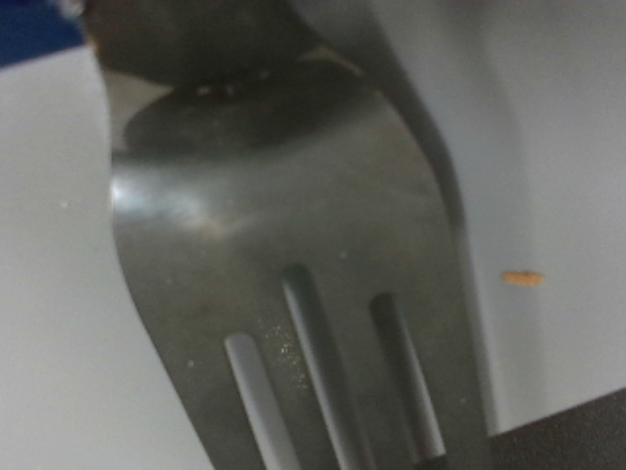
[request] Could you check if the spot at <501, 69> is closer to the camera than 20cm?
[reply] yes
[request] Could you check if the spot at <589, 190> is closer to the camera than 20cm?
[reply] yes
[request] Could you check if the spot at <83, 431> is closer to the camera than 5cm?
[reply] no
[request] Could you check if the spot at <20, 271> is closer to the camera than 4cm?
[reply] no
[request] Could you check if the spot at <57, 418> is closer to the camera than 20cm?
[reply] yes
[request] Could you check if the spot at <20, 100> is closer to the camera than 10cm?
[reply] yes
